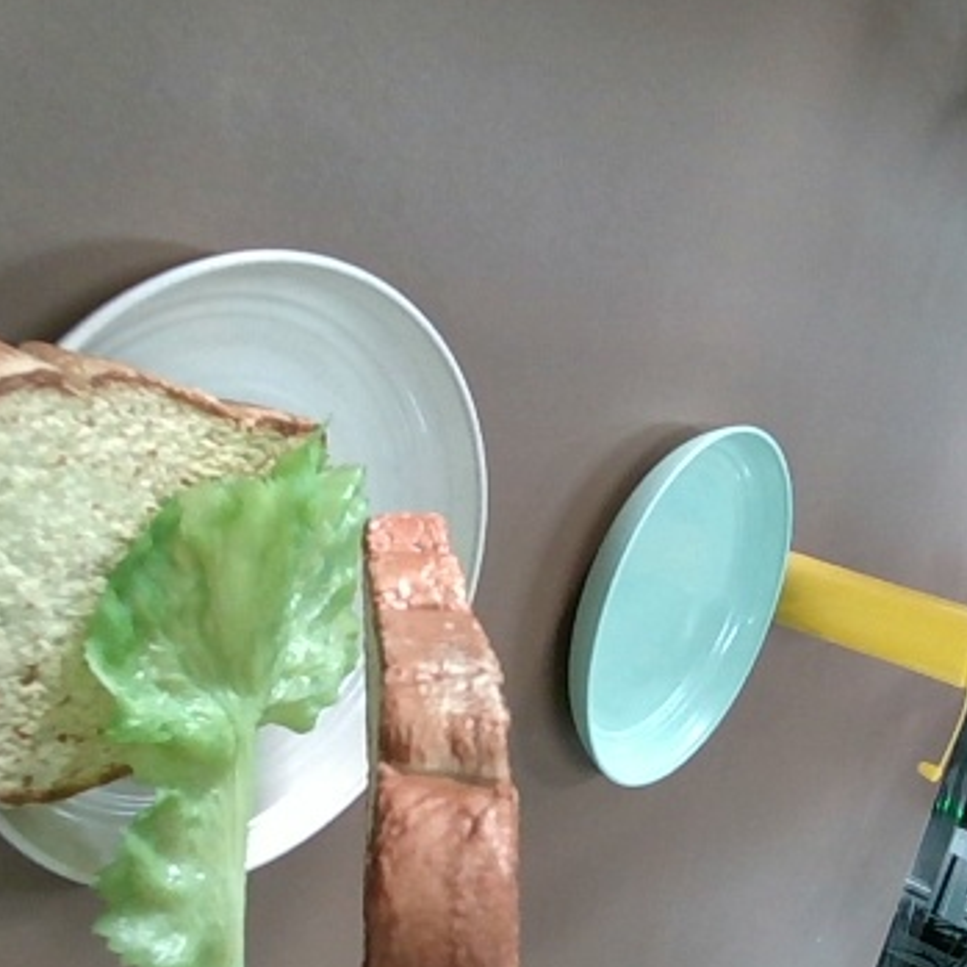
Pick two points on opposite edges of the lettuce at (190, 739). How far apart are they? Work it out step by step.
Actual size ≈ 13.6 cm
Opposite edges: (118, 954), (287, 452)
Apparent size = sqrt((287 - 118)^2 + (954 - 452)^2) = 530 px
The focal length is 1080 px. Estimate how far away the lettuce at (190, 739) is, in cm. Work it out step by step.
Distance from the camera = focal length * actual size / apparent size = 1080 * 13.6 / 530 = 27.7 cm
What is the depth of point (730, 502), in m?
0.583
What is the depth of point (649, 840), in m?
0.692
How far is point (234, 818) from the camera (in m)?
0.285
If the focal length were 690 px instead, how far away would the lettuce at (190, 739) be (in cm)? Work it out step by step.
Distance from the camera = focal length * actual size / apparent size = 690 * 13.6 / 530 = 17.7 cm
